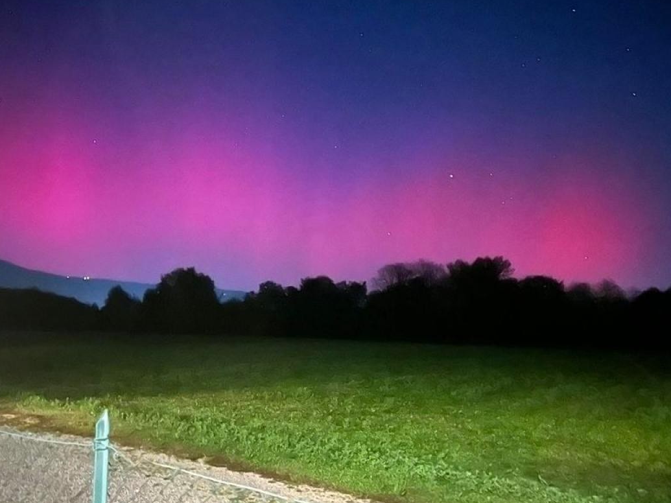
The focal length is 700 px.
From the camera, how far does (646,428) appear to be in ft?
40.6

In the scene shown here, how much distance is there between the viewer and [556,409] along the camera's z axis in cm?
1411

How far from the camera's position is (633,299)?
40.1 meters

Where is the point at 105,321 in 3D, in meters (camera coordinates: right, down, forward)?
(-13.70, 4.21, 41.38)

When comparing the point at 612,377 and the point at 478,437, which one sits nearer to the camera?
the point at 478,437

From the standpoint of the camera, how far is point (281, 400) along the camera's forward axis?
13813 millimetres

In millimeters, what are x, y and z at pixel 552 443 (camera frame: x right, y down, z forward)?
(3258, 2887, 10509)

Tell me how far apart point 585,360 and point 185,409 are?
17.6m

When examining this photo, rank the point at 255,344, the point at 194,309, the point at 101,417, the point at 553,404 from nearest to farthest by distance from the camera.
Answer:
1. the point at 101,417
2. the point at 553,404
3. the point at 255,344
4. the point at 194,309

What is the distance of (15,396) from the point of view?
12536 millimetres

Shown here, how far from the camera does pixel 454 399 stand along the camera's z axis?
48.8ft

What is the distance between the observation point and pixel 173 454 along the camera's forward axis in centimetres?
857

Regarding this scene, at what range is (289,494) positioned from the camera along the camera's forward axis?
277 inches

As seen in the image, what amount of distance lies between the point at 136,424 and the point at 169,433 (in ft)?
2.95

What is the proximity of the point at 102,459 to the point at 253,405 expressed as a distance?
9036 mm

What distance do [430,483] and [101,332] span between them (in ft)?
103

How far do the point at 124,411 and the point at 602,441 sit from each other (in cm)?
758

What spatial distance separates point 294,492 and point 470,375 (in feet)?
42.2

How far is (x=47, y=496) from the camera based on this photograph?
248 inches

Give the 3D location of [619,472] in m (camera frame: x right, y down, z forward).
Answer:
(3.58, 2.80, 8.82)

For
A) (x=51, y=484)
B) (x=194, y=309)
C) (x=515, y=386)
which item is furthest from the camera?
(x=194, y=309)

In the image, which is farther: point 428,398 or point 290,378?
point 290,378

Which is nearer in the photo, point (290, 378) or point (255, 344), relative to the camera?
point (290, 378)
